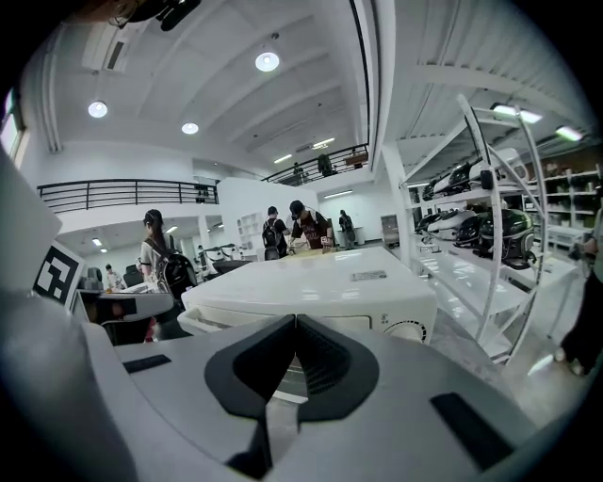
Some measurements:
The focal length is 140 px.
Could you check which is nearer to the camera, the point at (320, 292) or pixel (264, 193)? the point at (320, 292)
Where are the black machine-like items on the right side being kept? On the white rack's shelves
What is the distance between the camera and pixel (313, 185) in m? 5.1 m
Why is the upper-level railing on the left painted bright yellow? The railing on the left is not yellow; it is black.
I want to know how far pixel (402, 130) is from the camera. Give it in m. 2.0 m
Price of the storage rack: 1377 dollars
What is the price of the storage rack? 1377 dollars
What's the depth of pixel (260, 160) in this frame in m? 6.1 m
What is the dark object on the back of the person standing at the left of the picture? It is a black backpack.
